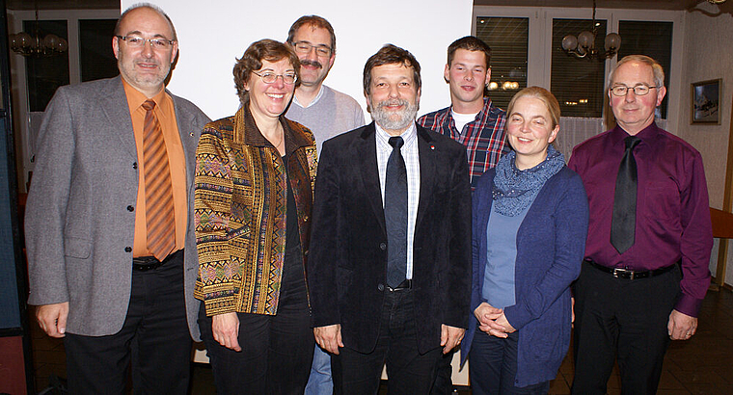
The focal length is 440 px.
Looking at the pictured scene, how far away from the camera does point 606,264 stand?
86.0 inches

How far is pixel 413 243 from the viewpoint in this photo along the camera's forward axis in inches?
73.0

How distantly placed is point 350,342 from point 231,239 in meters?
0.66

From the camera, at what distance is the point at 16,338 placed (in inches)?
98.5

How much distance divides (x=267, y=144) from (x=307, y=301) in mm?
705

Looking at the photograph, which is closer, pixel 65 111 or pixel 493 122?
pixel 65 111

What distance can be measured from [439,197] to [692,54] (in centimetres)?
719

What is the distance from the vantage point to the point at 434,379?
6.38 feet

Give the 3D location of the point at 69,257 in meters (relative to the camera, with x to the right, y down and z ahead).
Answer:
(-1.25, 0.25, 1.85)

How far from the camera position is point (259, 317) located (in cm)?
185

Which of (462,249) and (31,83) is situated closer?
(462,249)

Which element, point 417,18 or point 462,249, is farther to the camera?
point 417,18

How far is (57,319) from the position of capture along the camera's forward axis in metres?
1.87

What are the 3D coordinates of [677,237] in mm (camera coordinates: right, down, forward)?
(1540, 198, 2170)

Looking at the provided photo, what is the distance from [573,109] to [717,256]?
323 cm

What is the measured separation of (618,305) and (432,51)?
1872mm

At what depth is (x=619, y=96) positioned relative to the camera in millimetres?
2285

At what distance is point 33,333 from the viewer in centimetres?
407

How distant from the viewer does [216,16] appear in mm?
2973

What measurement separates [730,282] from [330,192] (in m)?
6.19

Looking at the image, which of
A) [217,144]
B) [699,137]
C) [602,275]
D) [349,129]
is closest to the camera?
[217,144]

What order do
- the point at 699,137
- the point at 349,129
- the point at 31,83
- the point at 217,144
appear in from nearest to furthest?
the point at 217,144 → the point at 349,129 → the point at 699,137 → the point at 31,83

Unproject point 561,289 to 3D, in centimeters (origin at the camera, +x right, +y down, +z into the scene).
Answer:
(82, 39, 185)
